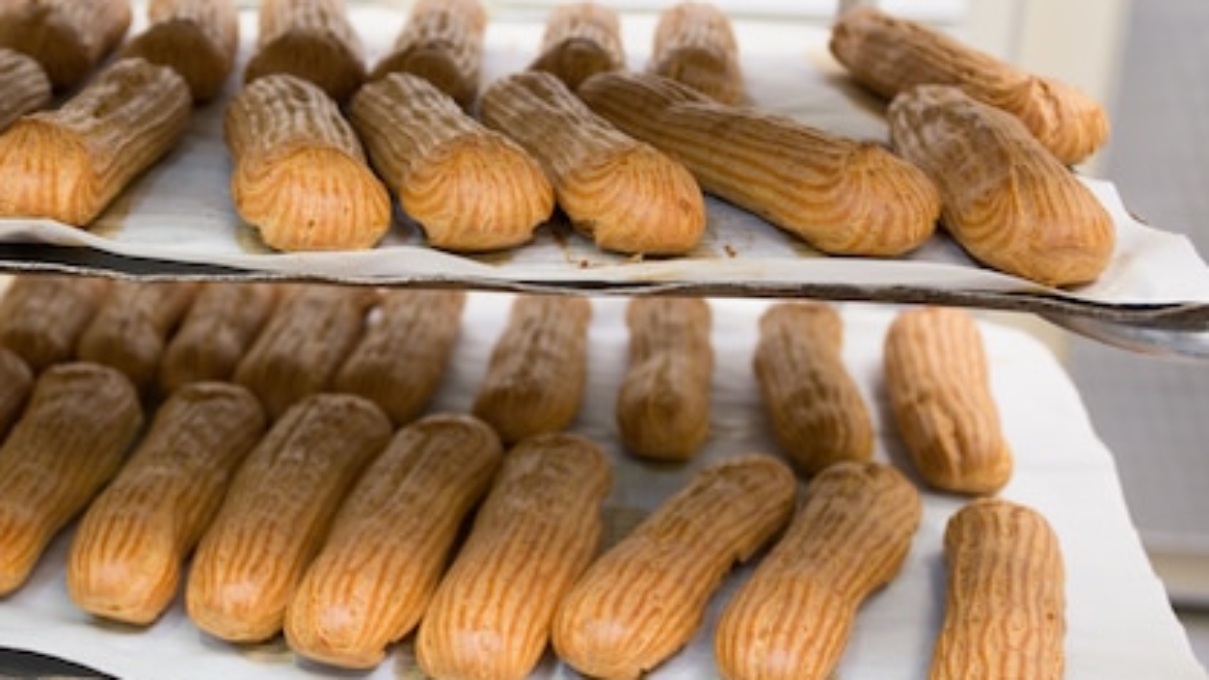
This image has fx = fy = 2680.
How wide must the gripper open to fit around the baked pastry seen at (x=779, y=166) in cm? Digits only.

3.3

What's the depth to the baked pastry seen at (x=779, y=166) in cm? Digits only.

88.4

